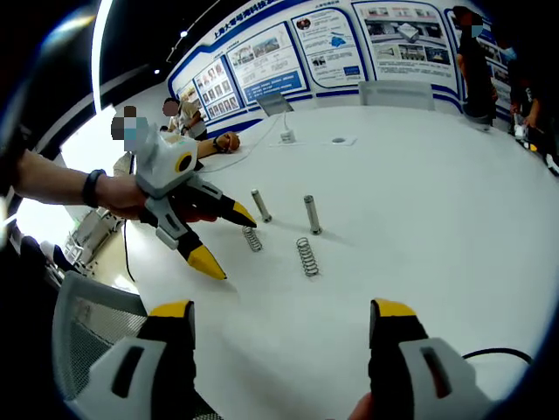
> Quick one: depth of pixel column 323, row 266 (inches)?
It's roughly 8.1 in from the lens.
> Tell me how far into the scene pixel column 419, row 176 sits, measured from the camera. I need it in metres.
About 0.267 m from the camera.
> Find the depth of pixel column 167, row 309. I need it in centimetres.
That's 8.4 cm.
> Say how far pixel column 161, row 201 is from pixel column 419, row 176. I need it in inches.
Somewhere around 16.3 in.
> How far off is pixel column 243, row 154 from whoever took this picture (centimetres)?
62.4 cm or so.
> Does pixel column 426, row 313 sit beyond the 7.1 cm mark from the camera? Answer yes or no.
yes
